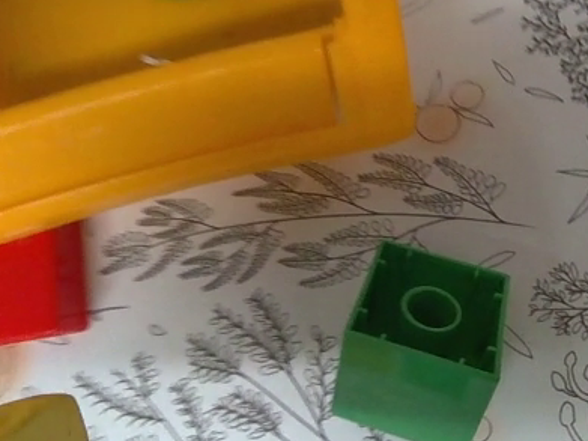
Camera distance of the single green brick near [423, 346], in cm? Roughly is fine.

12

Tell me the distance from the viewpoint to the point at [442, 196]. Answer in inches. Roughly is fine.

6

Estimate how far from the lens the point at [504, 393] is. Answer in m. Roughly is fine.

0.14

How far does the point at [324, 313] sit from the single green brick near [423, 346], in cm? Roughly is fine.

3

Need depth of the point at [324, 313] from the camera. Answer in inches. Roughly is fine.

6

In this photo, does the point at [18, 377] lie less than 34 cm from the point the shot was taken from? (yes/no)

yes

